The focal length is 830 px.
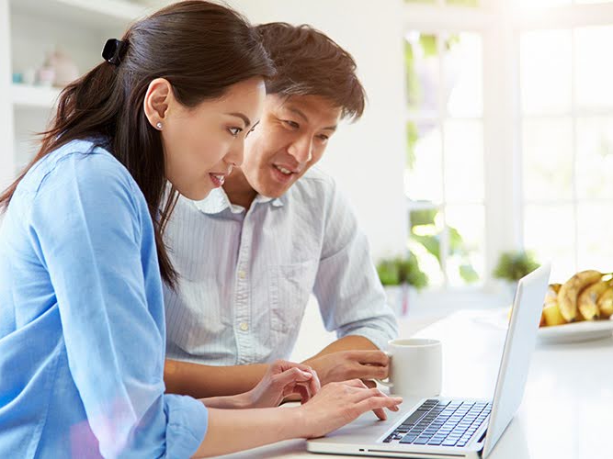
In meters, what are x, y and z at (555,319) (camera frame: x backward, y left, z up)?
(-2.11, -0.63, -0.23)

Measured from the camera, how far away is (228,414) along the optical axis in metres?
1.14

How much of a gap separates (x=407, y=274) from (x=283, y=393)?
3230 millimetres

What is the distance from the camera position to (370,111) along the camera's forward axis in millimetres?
4574

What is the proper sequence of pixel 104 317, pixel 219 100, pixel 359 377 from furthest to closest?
pixel 359 377
pixel 219 100
pixel 104 317

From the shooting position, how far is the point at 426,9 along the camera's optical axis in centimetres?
475

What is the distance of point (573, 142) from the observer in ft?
15.9

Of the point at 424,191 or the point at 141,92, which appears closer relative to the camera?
the point at 141,92

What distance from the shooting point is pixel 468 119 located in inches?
194

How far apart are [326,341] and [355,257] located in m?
1.86

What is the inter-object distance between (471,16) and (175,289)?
143 inches

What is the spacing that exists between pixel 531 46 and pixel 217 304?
12.1 ft

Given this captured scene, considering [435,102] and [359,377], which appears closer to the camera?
[359,377]

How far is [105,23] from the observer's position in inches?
166

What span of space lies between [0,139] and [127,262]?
8.04 feet

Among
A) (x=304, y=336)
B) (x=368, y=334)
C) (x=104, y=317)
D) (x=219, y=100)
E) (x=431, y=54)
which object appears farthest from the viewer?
(x=431, y=54)

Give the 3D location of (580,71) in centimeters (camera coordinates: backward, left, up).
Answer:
(-481, -159, 92)

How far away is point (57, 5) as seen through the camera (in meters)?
3.72

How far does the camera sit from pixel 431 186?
489cm

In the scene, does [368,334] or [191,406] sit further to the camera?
[368,334]

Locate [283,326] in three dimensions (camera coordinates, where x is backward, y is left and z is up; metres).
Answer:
(-1.88, 0.05, -0.22)

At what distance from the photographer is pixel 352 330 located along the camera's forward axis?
6.58 ft

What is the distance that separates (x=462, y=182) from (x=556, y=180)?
547 millimetres
